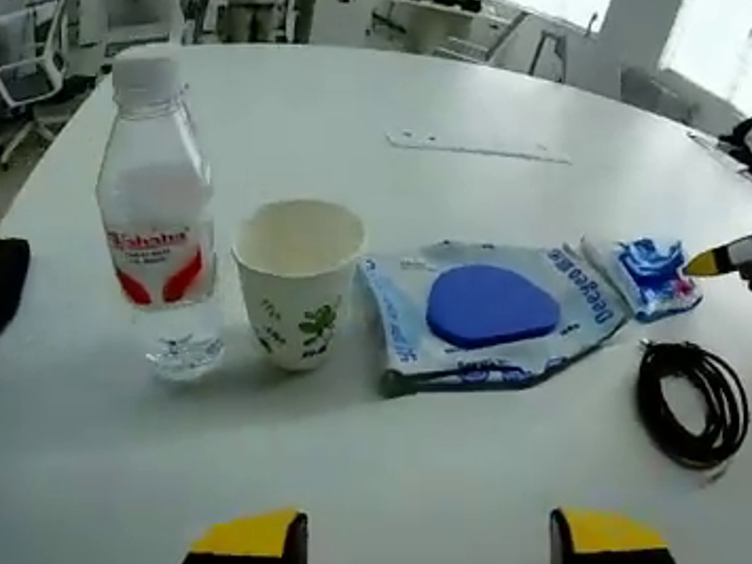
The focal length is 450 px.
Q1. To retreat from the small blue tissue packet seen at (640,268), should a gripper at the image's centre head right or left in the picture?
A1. Left.

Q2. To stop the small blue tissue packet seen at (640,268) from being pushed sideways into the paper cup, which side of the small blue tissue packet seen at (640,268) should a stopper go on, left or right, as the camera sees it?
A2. Left.

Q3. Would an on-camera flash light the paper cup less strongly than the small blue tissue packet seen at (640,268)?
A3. No.

